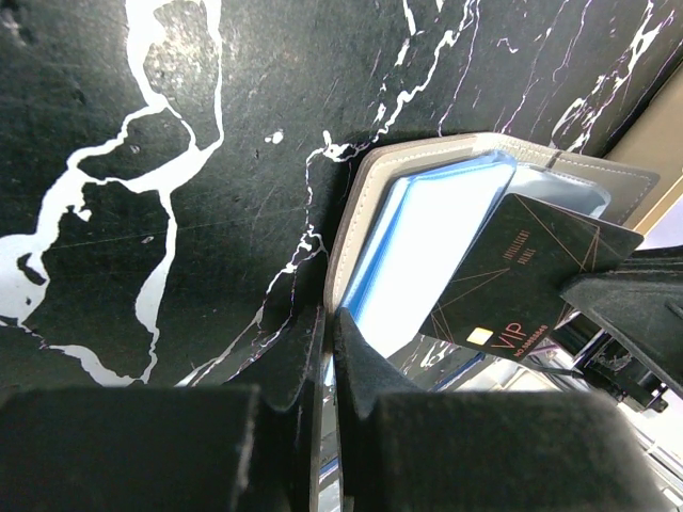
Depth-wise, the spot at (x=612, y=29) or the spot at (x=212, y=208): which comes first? The nearer one is the spot at (x=212, y=208).
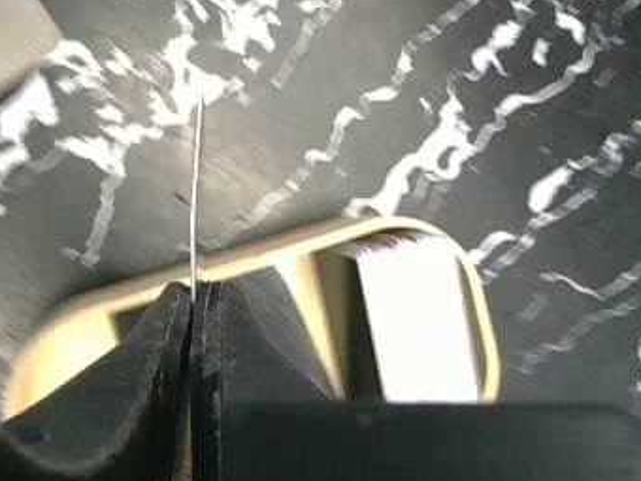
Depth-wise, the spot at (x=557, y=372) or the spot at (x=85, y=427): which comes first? The nearer one is the spot at (x=85, y=427).
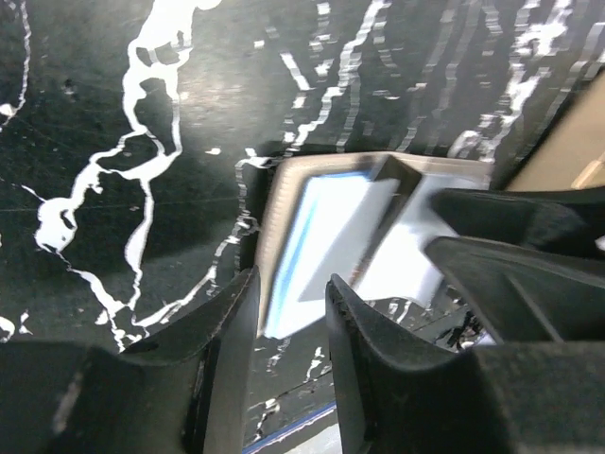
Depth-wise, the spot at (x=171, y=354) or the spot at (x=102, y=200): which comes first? The nearer one is the spot at (x=171, y=354).
